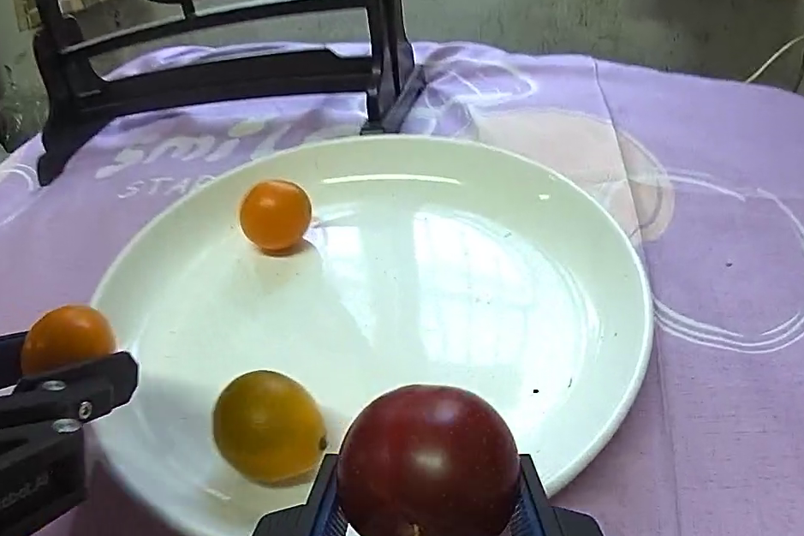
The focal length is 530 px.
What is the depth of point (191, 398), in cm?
21.0
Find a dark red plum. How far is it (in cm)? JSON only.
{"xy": [428, 472], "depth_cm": 9.7}
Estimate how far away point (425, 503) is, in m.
0.096
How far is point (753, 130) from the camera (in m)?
0.343
